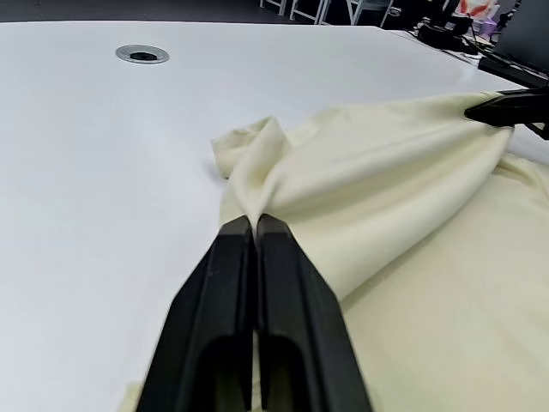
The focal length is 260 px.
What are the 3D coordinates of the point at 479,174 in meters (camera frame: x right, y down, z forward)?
(0.166, -0.035, 0.210)

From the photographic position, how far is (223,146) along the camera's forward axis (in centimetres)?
19.0

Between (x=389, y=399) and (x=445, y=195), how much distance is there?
138 millimetres

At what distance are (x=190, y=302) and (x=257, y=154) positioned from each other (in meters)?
0.09

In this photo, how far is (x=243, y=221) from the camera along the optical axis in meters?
0.09

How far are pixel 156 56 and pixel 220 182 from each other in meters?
0.25

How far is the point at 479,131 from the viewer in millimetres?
253

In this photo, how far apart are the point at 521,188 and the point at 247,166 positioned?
0.26 metres

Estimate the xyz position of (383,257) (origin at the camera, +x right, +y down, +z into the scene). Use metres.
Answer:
(0.057, 0.021, 0.136)

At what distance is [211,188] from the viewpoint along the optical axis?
0.603ft

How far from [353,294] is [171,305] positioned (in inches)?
3.66

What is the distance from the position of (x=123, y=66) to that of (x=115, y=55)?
0.107ft

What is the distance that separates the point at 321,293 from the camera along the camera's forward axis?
0.06 meters

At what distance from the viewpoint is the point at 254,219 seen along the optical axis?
0.10m

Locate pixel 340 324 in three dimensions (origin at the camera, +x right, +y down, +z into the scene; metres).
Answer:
(0.015, 0.024, 0.059)

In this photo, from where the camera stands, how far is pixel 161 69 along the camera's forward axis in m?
0.30

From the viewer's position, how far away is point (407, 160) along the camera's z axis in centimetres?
18.1

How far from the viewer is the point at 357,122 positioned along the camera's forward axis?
9.65 inches
